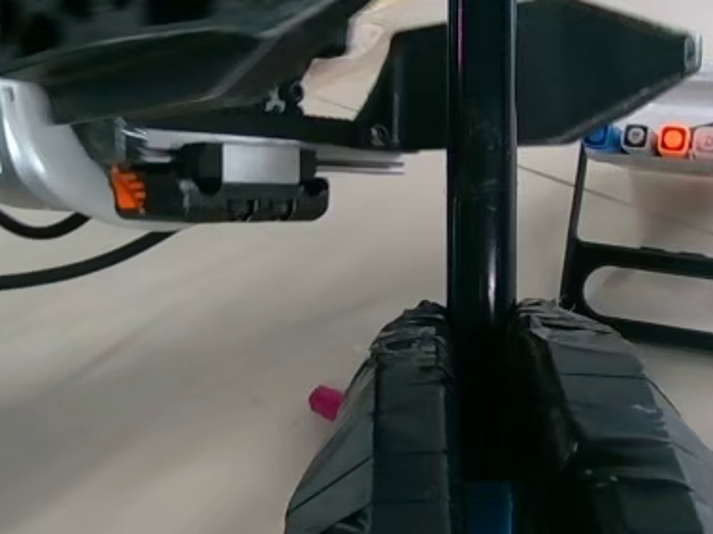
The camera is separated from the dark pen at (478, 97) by 9 centimetres.
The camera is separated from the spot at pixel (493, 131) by 9 centimetres.
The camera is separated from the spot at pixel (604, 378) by 7 centimetres.
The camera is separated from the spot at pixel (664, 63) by 12 centimetres.
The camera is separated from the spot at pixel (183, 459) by 26 centimetres.
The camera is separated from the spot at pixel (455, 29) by 9 centimetres.
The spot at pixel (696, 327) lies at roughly 26 centimetres from the camera.
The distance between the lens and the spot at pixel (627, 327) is 26 centimetres.
